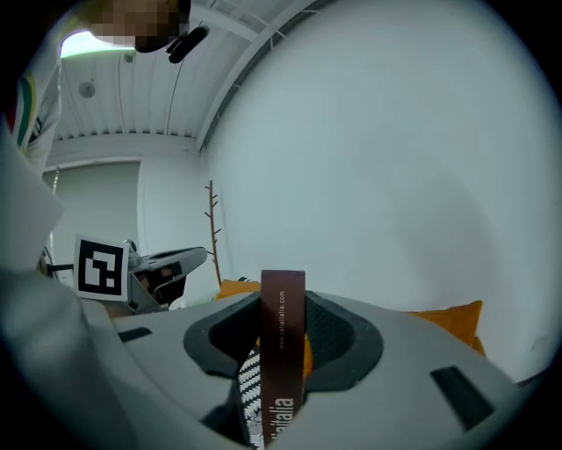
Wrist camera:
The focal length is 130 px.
Depth estimate for point (311, 129), please. Use cm. Return JSON.
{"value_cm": 59.7}

Now find how far point (385, 261) is from point (234, 205). Use cm. Return JSON.
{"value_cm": 127.3}

Point (252, 258) is how far from the camera in cm? Return JSON.
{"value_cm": 113.5}

How far does point (234, 205) lie from the point of view of this shot in cm? Return JSON.
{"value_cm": 128.8}

Guess how far point (248, 228) is from the lens. Use cm. Return JSON.
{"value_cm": 112.3}

How far back from point (244, 286) is point (241, 246) along the optical axis in cm? Return JSON.
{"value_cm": 32.6}

What's the distance to point (385, 261) from the camera position in cm? Return JSON.
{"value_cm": 42.8}

Checking: how far is point (241, 246) from point (244, 286) in cm? Return JSON.
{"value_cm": 43.5}

